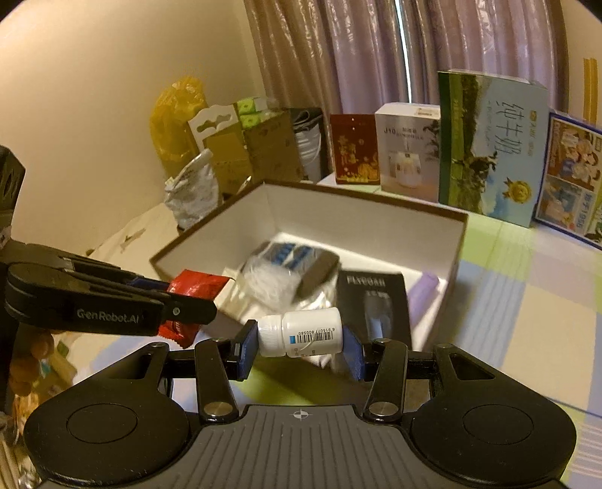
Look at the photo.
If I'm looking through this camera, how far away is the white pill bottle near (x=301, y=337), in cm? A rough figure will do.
13 centimeters
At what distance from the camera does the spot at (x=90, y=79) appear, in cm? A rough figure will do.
90 centimeters
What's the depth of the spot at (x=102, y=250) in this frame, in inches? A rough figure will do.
49 inches
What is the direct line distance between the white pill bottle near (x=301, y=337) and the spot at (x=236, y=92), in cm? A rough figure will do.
185 centimeters
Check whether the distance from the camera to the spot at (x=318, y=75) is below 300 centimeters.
Yes
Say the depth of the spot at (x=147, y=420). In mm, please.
48 millimeters
